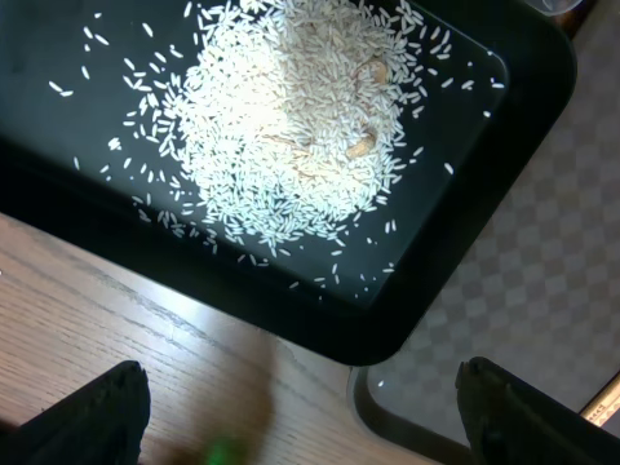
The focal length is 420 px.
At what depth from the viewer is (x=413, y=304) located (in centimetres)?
23.0

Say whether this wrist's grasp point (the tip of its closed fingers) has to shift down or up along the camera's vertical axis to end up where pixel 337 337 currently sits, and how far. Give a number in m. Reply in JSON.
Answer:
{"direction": "down", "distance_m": 0.026}

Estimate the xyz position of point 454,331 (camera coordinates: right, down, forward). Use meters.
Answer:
(0.091, 0.062, 0.266)

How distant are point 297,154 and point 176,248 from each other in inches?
3.44

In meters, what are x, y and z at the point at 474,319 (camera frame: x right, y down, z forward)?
(0.103, 0.054, 0.264)

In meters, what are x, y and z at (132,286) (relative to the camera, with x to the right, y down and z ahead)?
(-0.107, 0.032, 0.250)

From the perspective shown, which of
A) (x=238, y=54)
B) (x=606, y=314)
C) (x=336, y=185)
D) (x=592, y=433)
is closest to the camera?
(x=592, y=433)

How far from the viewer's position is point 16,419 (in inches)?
10.90

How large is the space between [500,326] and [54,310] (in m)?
0.28

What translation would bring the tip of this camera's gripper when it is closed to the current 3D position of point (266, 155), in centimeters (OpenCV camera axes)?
(-2.0, -7.5, 13.1)

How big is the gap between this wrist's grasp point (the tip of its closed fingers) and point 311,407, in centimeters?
20.8

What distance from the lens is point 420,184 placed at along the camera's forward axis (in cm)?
23.6

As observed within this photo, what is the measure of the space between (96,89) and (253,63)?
3.26 inches

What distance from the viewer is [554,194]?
241mm

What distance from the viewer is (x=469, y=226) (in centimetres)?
21.9

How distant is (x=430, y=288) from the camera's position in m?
0.22

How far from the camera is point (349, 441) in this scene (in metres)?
0.29

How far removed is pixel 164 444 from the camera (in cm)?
29.0

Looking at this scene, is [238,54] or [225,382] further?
[225,382]

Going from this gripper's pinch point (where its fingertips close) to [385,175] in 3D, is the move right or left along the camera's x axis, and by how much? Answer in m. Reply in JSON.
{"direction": "right", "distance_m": 0.045}

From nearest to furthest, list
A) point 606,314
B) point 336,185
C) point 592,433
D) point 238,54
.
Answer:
point 592,433 < point 238,54 < point 336,185 < point 606,314

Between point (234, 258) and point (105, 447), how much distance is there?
16.6cm

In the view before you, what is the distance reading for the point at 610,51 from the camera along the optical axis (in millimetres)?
218

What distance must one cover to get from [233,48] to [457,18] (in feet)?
0.37

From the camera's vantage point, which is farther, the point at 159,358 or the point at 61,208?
the point at 159,358

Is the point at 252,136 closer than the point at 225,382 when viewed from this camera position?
Yes

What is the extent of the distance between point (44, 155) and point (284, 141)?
131mm
